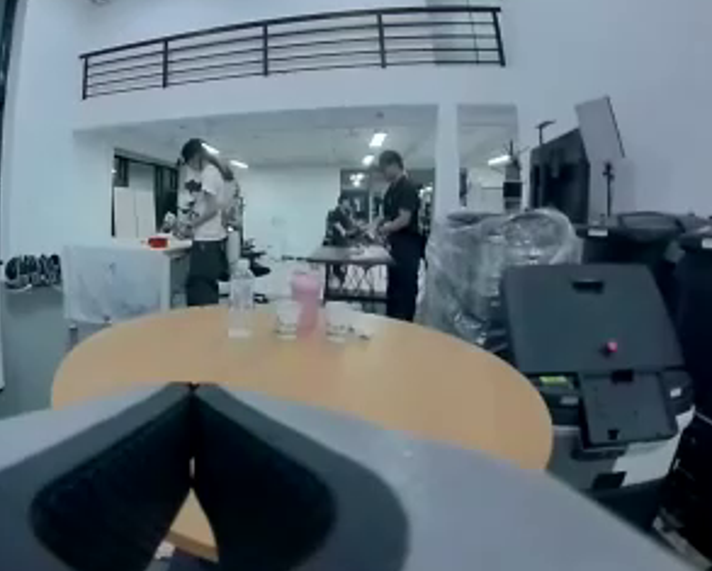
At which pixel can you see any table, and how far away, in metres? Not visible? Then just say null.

(387, 389), 0.78 m

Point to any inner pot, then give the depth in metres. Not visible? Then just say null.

null

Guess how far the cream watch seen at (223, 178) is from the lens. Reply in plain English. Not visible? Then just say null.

null

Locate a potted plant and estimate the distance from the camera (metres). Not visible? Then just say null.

null

